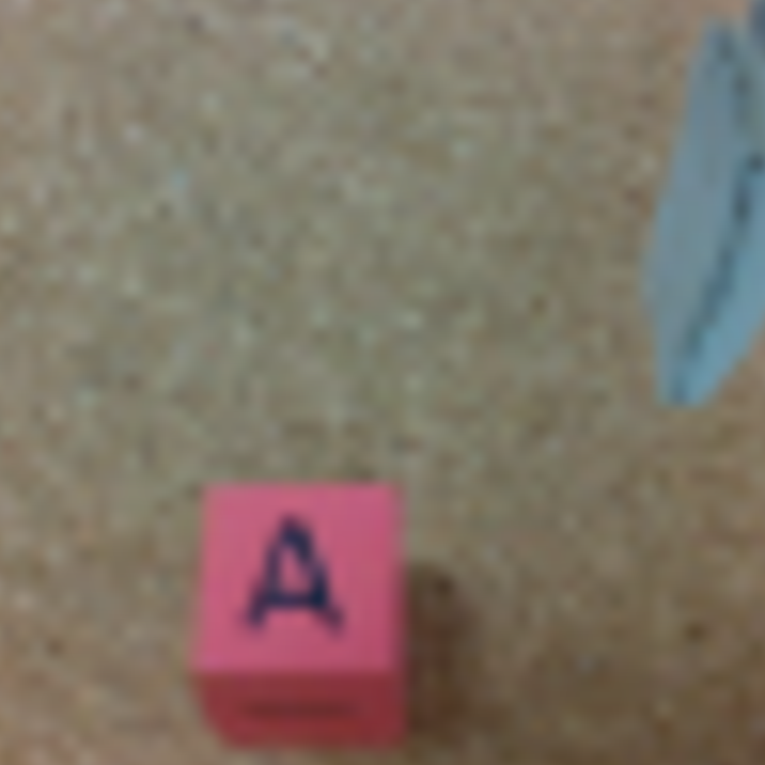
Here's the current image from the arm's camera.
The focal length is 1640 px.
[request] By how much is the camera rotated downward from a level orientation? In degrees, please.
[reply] 58
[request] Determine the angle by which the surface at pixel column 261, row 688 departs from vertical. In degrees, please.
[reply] 2
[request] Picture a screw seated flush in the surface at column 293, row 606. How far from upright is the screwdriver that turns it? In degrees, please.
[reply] 2
